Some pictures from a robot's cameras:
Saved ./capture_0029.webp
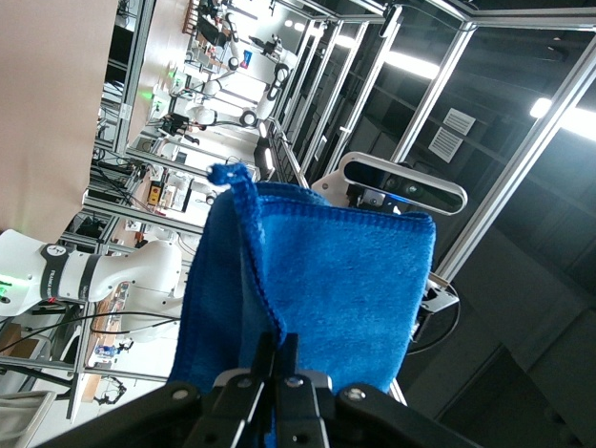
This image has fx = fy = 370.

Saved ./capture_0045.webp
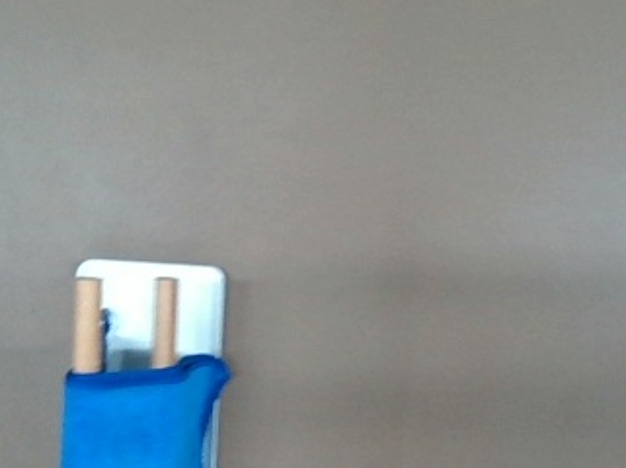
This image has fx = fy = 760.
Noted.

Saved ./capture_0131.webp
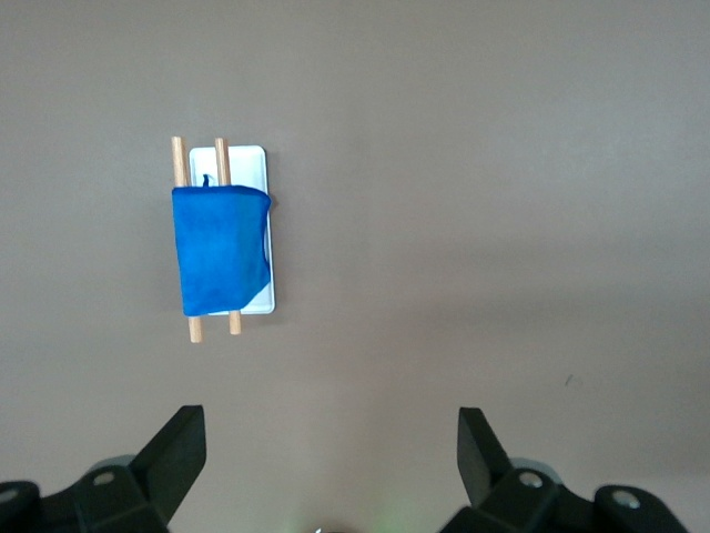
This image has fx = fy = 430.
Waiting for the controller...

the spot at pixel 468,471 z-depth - 135 mm
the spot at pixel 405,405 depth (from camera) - 667 mm
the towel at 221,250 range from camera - 520 mm
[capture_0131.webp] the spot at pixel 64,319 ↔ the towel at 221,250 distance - 325 mm
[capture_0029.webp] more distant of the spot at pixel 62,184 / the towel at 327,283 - the spot at pixel 62,184
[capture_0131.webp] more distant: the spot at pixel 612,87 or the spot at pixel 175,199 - the spot at pixel 612,87
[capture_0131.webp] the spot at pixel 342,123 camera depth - 604 mm
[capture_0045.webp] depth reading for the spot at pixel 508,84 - 584 mm
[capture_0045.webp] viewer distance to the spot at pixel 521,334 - 583 mm
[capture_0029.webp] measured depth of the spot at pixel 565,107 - 861 mm
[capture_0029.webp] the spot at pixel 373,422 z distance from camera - 98 mm
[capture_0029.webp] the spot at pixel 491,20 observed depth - 1284 mm
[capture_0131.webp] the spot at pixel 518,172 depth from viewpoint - 612 mm
